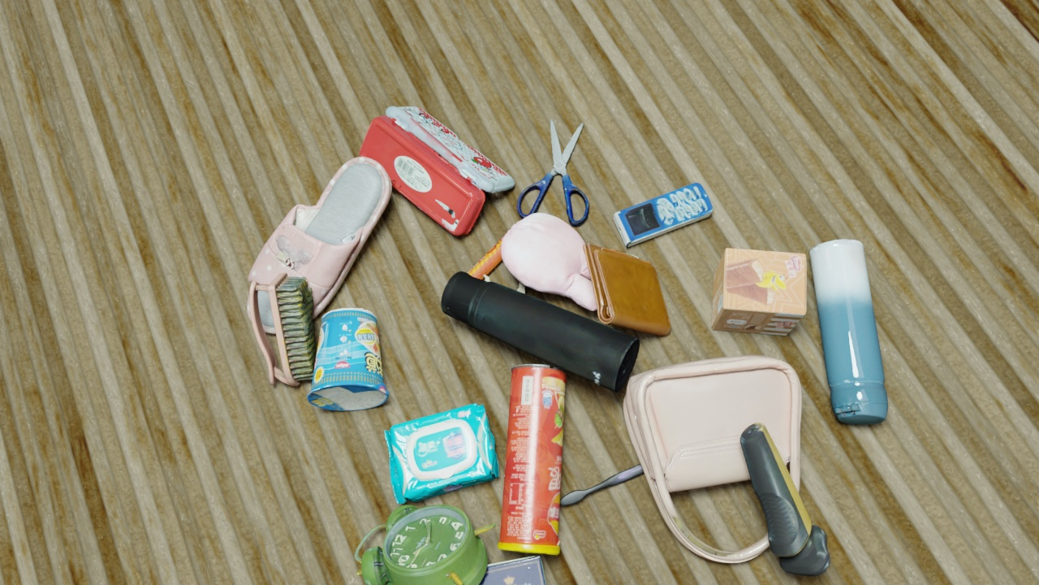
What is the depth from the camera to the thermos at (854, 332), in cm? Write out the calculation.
Edges: (836, 239), (862, 424)
Actual span parallel to the image plane ≈ 22.5 cm
Span in the image = √((862 - 836)² + (424 - 239)²) = 187 px
Focal length ≈ 740 px
Depth = focal length · actual span / span in the image = 740 · 22.5 / 187 = 89.0 cm
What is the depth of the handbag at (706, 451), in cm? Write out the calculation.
Edges: (722, 357), (723, 564)
Actual span parallel to the image plane ≈ 23.9 cm
Span in the image = √((723 - 722)² + (564 - 357)²) = 207 px
Depth = focal length · actual span / span in the image = 740 · 23.9 / 207 = 85.4 cm
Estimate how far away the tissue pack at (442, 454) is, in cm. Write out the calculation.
Edges: (389, 468), (494, 438)
Actual span parallel to the image plane ≈ 13.3 cm
Span in the image = √((494 - 389)² + (468 - 438)²) = 109 px
Depth = focal length · actual span / span in the image = 740 · 13.3 / 109 = 90.3 cm
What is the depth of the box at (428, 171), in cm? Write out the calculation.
Edges: (371, 122), (482, 208)
Actual span parallel to the image plane ≈ 19.6 cm
Span in the image = √((482 - 371)² + (208 - 122)²) = 140 px
Depth = focal length · actual span / span in the image = 740 · 19.6 / 140 = 103.6 cm
